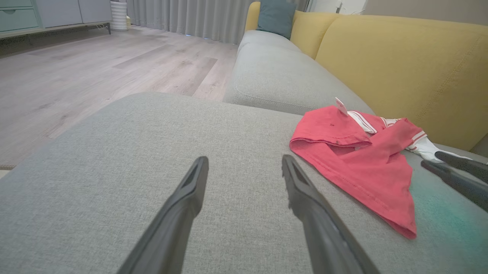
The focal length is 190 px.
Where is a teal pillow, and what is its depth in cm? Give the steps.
Pixel: (276, 10)
Opposite edges: (259, 14), (292, 20)
Size in the image = sqrt((292 - 259)**2 + (20 - 14)**2) = 34 px
Actual size ~ 43.5 cm
Depth = focal length * actual size / size in the image = 190 * 43.5 / 34 = 243.1 cm
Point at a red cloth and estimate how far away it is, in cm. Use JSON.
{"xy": [368, 170], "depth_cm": 26.8}
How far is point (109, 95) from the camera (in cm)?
111.8
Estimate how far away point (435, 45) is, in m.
0.541
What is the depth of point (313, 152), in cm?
28.8
